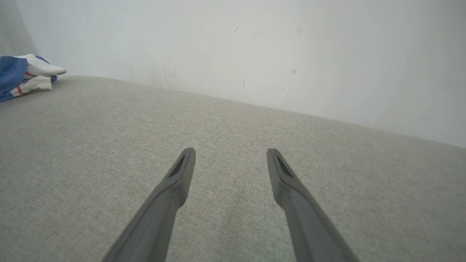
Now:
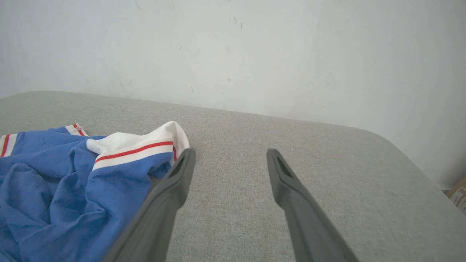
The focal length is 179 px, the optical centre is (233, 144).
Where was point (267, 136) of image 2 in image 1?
[375, 158]
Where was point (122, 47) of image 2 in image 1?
[170, 29]
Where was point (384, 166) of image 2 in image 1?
out of view
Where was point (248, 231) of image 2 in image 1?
out of view
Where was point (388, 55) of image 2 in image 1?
out of view
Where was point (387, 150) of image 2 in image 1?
out of view
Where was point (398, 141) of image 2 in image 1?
out of view
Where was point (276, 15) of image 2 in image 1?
out of view
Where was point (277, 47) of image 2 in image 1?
[374, 27]
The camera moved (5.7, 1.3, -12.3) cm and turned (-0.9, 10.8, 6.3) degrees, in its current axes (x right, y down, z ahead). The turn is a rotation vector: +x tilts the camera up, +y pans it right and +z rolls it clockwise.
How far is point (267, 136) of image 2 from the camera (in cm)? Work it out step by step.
Match in image 1: (375, 158)
Lens distortion: small
With the camera's turn undone = (375, 158) rotated by (0.9, -10.8, -6.3) degrees = (327, 142)
Shift in x = 327 - 267 = 60 px
Pixels from centre = 327 - 233 = 94 px
Depth = (focal length × move right - pixels from centre × move ahead) / shift = (179 × 5.7 - 94 × (-12.3)) / 60 = (1020.3 - (-1156.2)) / 60 = 2176.5 / 60 = 36.3 cm
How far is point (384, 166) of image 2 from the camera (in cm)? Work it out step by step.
Match in image 1: out of view, so can't triangulate
Depth ≈ 31.6 cm
